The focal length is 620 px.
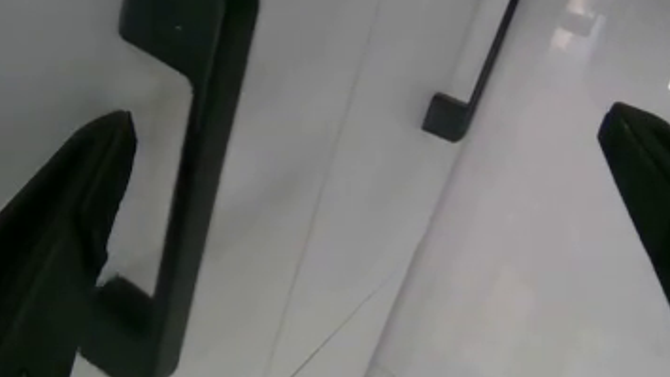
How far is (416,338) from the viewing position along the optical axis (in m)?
0.639

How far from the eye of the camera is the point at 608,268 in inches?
20.37

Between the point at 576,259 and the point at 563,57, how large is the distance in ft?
0.561

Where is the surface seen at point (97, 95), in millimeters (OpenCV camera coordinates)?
(-49, -19, 125)

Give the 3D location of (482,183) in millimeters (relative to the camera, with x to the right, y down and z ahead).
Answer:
(129, -4, 548)

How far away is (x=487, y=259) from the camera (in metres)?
0.568

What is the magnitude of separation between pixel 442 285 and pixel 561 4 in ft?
0.914

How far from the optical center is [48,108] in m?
0.116

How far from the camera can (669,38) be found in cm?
44.3

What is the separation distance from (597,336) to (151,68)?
1.667 feet

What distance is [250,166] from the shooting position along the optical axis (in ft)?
0.676

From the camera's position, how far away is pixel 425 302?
2.029ft

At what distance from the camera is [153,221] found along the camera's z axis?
0.532 ft

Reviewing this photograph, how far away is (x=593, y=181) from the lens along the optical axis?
1.643 feet

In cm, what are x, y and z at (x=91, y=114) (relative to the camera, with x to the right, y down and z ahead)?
(-5.0, -1.5, 12.6)
